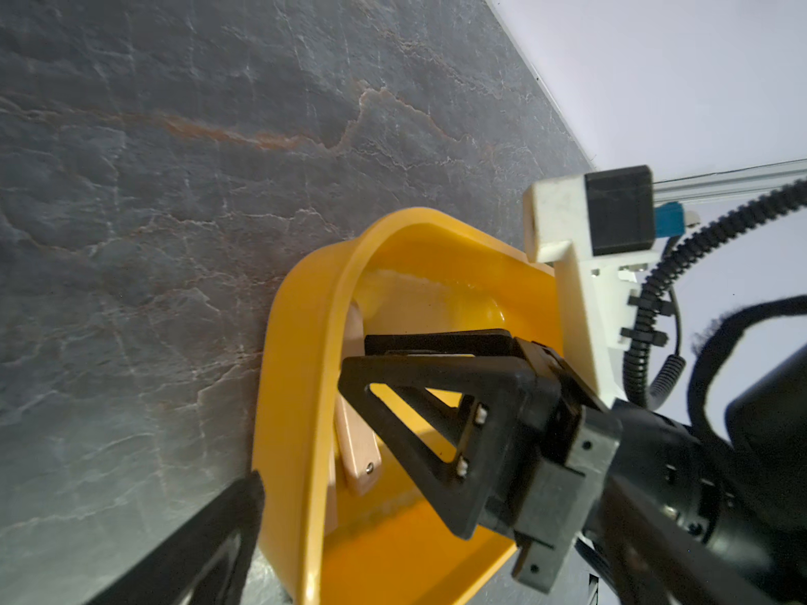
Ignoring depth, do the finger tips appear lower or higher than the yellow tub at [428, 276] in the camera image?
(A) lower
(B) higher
(A)
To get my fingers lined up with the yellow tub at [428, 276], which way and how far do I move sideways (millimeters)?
6 mm right
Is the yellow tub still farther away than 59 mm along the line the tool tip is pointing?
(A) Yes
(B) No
(A)
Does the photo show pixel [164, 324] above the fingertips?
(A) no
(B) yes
(B)
